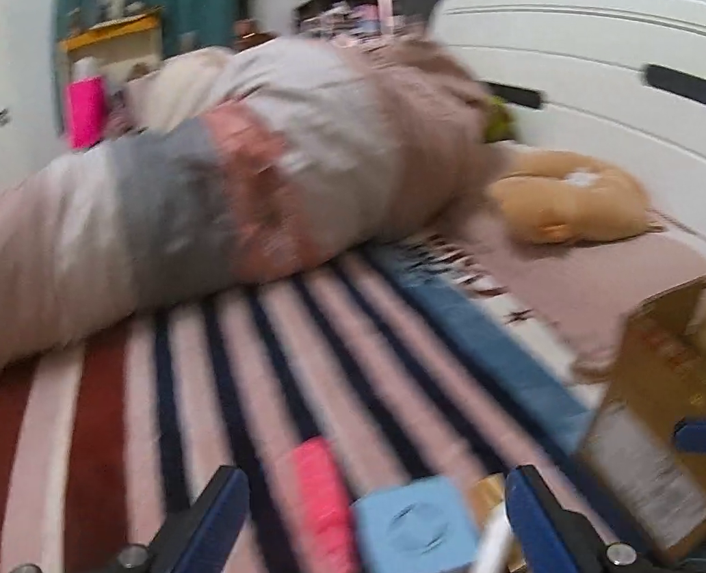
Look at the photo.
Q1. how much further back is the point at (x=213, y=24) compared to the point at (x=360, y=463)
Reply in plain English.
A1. About 188.7 cm.

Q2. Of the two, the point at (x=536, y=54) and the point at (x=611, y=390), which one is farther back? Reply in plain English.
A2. The point at (x=536, y=54) is further.

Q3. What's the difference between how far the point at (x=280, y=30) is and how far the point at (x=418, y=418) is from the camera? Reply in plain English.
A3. That's about 212.0 cm.

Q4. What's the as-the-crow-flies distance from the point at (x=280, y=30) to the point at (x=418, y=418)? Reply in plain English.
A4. Close to 293.2 cm.

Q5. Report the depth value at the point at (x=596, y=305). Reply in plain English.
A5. The point at (x=596, y=305) sits about 45.4 cm away.

